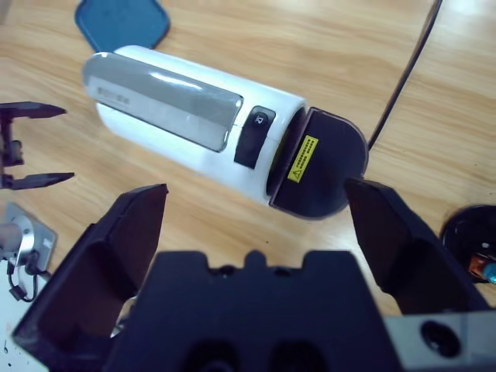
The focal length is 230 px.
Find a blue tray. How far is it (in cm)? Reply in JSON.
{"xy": [125, 18], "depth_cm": 47.9}
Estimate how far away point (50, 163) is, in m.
0.533
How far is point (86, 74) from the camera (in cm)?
21.8
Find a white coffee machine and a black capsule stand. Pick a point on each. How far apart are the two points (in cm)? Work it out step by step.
White coffee machine: at (194, 116), depth: about 19.3 cm
Black capsule stand: at (473, 241), depth: about 31.5 cm
Gap in the image plane: about 37.8 cm
Depth gap = 31.5 - 19.3 = 12.2 cm
Total distance = sqrt(gap in the image plane^2 + depth gap^2) = sqrt(37.8^2 + 12.2^2) = 39.7 cm
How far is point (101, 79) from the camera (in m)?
0.214
